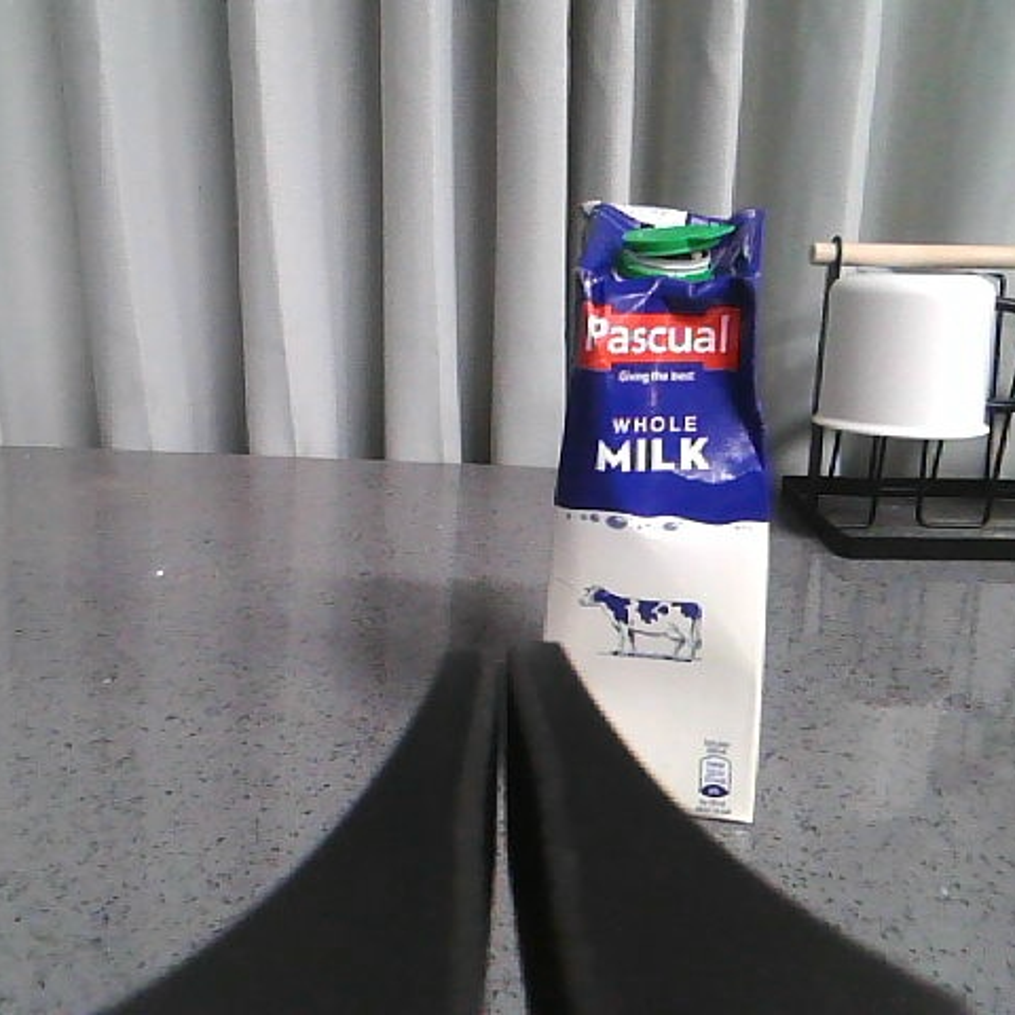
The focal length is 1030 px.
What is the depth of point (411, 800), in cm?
8.2
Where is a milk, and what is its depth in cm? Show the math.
Pixel: (671, 489)
Endpoints: (556, 507), (768, 518)
Size in pixels = sqrt((768 - 556)^2 + (518 - 507)^2) = 212 px
Actual size ≈ 6.6 cm
Depth = focal length * actual size / size in pixels = 1030 * 6.6 / 212 = 32.1 cm
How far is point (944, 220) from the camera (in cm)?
73.8
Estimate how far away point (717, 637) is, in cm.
33.4
